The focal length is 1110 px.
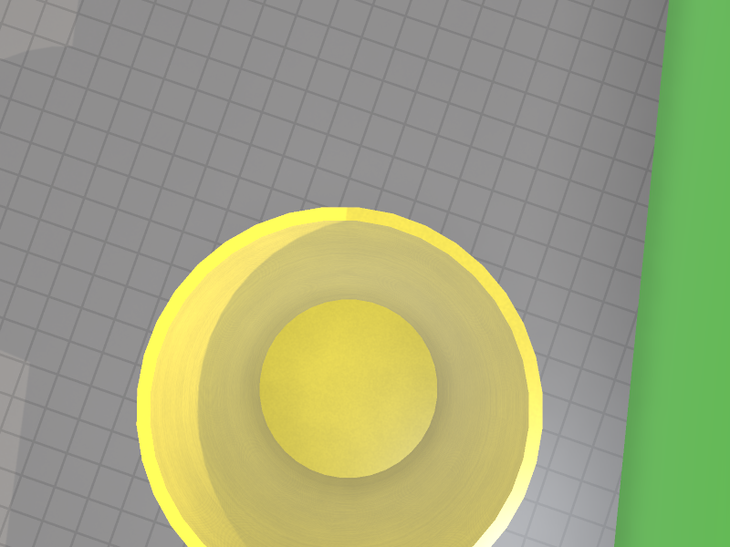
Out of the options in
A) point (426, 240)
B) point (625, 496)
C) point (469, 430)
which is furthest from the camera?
point (625, 496)

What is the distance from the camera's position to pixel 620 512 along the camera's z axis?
13.86 inches

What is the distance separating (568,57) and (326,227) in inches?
5.77

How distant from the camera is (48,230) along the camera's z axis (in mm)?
361

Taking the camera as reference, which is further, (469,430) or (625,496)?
(625,496)

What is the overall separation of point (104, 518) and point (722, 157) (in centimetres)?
21.7

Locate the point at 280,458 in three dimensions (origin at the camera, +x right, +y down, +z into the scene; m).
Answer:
(-0.026, 0.057, 0.343)

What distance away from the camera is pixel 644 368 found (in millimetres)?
342

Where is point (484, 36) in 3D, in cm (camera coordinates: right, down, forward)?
(3.9, -7.8, 36.5)

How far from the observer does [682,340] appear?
0.305 m

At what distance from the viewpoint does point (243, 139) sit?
0.363 metres

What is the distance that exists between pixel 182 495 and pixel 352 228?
0.235ft

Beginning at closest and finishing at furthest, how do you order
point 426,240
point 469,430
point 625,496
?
point 426,240 → point 469,430 → point 625,496

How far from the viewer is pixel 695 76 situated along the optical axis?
32.2 cm

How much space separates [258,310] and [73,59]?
11.7 cm

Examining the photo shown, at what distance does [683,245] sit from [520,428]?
9.4 centimetres

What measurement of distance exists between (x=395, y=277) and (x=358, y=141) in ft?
0.250

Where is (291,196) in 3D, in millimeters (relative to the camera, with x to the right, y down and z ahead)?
(-24, -25, 362)

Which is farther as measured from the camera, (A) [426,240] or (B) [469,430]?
(B) [469,430]

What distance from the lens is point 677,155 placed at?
33.2 cm

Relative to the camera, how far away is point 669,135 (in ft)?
1.131

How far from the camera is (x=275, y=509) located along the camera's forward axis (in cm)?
29.6

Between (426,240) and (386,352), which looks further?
(386,352)
